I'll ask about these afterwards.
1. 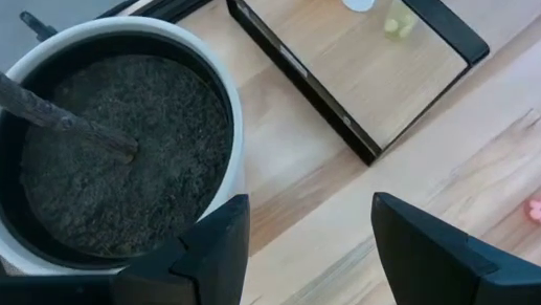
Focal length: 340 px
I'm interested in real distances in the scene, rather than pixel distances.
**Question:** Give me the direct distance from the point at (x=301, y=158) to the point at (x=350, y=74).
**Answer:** Approximately 8.2 centimeters.

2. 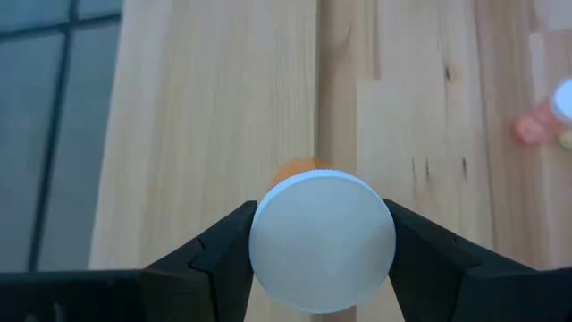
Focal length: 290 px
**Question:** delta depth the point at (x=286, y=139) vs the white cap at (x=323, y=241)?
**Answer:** About 13.1 centimeters further away.

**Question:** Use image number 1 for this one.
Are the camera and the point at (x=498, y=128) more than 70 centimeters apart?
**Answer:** Nope

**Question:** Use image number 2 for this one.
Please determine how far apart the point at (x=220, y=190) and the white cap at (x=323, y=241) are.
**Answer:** 15.4 centimeters or so.

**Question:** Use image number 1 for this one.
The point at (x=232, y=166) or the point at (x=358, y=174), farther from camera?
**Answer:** The farther one is the point at (x=358, y=174).

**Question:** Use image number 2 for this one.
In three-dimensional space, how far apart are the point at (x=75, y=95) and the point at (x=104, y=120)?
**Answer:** They're about 27.5 centimeters apart.

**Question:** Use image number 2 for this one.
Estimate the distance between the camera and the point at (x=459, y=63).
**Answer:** Looks like 23.5 centimeters.

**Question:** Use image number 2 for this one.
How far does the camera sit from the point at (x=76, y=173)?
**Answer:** The point at (x=76, y=173) sits about 145.7 centimeters away.

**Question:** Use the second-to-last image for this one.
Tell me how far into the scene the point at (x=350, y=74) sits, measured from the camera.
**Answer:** I'd say 26.5 centimeters.

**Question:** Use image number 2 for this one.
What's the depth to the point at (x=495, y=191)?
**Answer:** Maybe 21.4 centimeters.

